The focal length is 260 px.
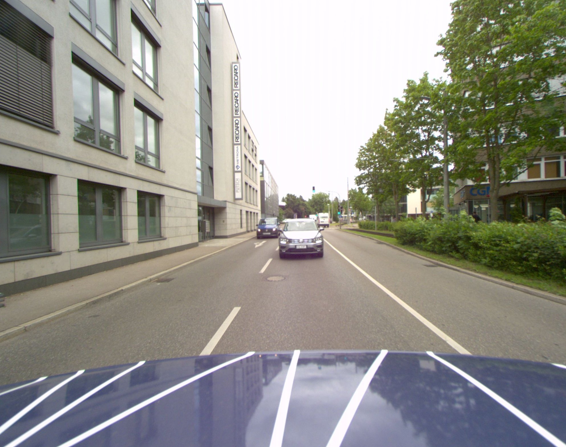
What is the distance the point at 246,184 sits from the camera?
31.4m

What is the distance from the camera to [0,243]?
19.3ft

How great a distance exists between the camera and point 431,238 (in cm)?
989

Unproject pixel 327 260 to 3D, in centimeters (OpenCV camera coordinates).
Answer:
(191, 153, 1075)

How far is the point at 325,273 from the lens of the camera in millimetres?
8089

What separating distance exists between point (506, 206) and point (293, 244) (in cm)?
2179

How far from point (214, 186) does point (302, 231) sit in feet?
45.3

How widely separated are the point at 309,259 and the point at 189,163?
9.16 meters

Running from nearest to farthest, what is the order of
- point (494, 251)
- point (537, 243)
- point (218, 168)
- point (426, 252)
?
point (537, 243) → point (494, 251) → point (426, 252) → point (218, 168)

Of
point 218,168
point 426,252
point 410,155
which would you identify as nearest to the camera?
point 426,252

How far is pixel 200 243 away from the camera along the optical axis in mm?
19106

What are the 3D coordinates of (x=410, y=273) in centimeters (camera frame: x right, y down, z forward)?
(411, 160, 808)

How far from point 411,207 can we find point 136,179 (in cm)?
5643

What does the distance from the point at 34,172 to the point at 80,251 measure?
250 cm

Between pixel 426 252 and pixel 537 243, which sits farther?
pixel 426 252

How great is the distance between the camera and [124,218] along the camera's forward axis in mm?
9611

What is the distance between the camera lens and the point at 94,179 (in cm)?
822

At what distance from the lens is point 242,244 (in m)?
19.0

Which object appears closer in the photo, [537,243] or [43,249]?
[537,243]

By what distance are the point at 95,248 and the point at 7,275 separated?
2.65m

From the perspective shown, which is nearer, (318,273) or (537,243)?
(537,243)

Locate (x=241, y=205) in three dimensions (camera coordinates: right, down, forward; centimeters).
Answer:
(-444, -194, 2880)

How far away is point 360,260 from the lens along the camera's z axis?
1063cm
